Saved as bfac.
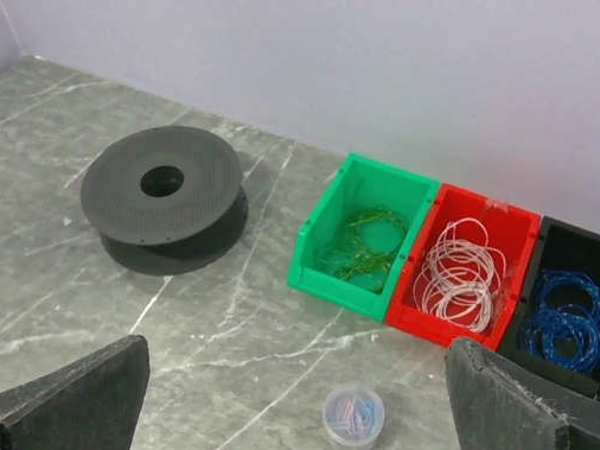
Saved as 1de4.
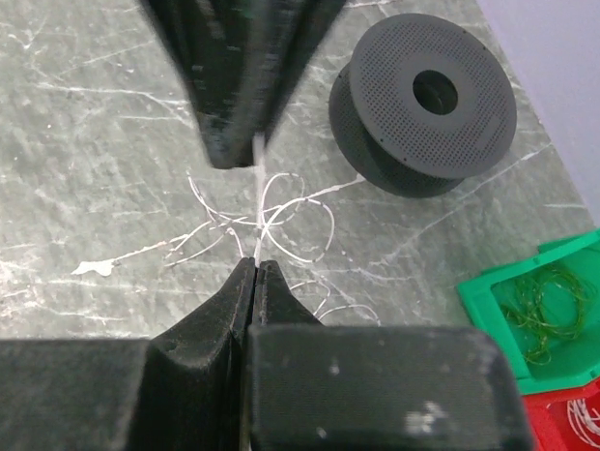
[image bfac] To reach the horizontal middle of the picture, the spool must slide right.
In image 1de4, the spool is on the right.
